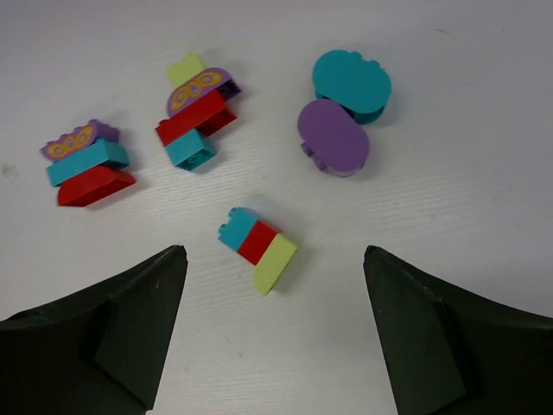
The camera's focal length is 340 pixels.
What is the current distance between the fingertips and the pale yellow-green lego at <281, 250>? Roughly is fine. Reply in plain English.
Straight-line range from the fingertips to the pale yellow-green lego at <281, 250>: 4 inches.
